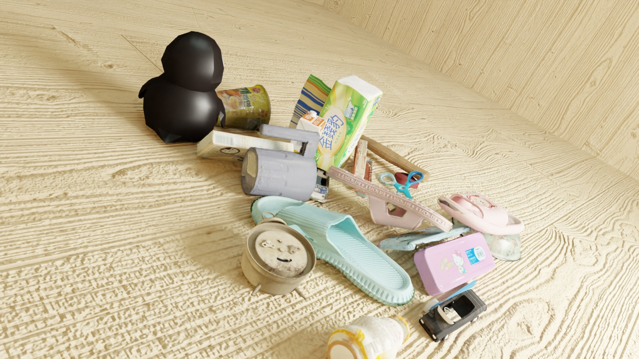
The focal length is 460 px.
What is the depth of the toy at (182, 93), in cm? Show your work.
Edges: (189, 31), (189, 141)
Real span across the view ≈ 19.2 cm
Apparent span = 141 - 31 = 110 px
Distance = focal length * real span / apparent span = 460 * 19.2 / 110 = 80.3 cm
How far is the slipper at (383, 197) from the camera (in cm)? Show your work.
Edges: (329, 167), (450, 229)
Real span across the view ≈ 23.9 cm
Apparent span = sqrt((450 - 329)^2 + (229 - 167)^2) = 136 px
Distance = focal length * real span / apparent span = 460 * 23.9 / 136 = 80.8 cm
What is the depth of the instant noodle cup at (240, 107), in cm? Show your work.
Edges: (218, 96), (268, 96)
Real span across the view ≈ 10.4 cm
Apparent span = 268 - 218 = 50 px
Distance = focal length * real span / apparent span = 460 * 10.4 / 50 = 95.7 cm
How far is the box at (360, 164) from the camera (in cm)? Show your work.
Edges: (364, 139), (360, 196)
Real span across the view ≈ 12.1 cm
Apparent span = sqrt((364 - 360)^2 + (196 - 139)^2) = 57 px
Distance = focal length * real span / apparent span = 460 * 12.1 / 57 = 97.6 cm
